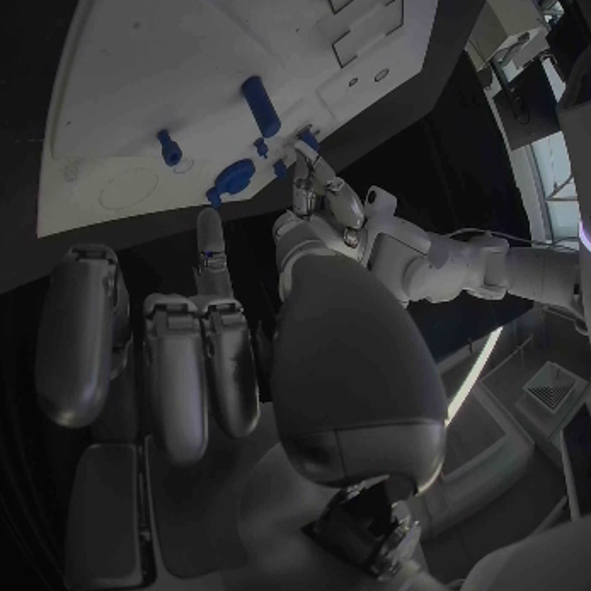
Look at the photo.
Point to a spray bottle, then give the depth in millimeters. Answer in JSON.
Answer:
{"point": null, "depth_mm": null}
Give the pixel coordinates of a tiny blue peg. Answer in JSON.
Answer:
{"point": [171, 147]}
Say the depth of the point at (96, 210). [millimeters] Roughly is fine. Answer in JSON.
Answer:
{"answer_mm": 167}
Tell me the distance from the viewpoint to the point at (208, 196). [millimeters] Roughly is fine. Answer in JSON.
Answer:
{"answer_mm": 307}
